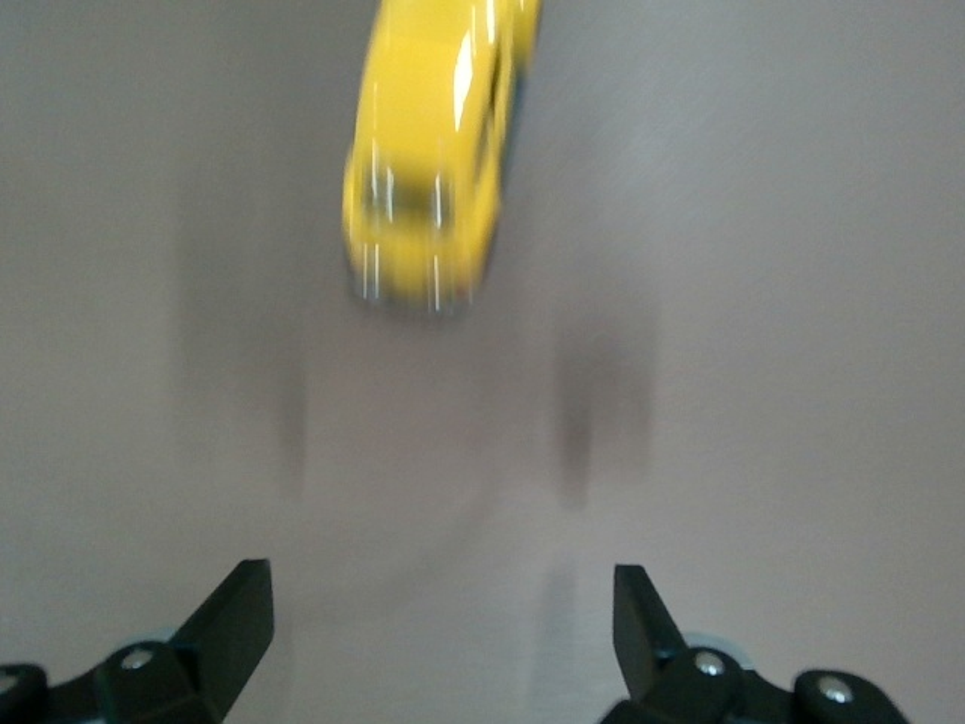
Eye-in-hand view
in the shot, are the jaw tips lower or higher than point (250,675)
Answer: higher
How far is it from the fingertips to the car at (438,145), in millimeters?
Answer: approx 116mm
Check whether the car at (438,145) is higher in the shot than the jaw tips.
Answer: yes
